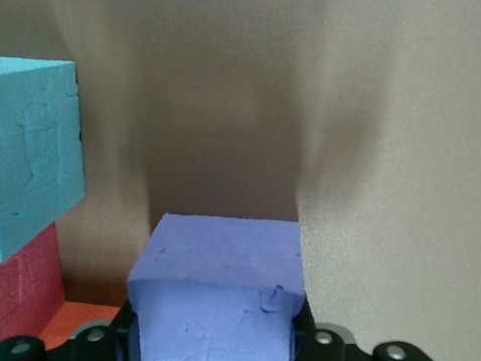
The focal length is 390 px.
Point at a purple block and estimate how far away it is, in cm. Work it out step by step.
Position in the image: (215, 284)
Edge pixels: (134, 309), (299, 309)
Span in the image = 299 - 134 = 165 px
True span ~ 5.6 cm
Depth = focal length * true span / span in the image = 390 * 5.6 / 165 = 13.2 cm
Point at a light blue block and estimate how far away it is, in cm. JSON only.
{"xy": [1, 153], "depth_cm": 12.3}
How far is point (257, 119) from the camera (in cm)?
16.4
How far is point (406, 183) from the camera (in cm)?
16.8
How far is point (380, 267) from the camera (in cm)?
18.1
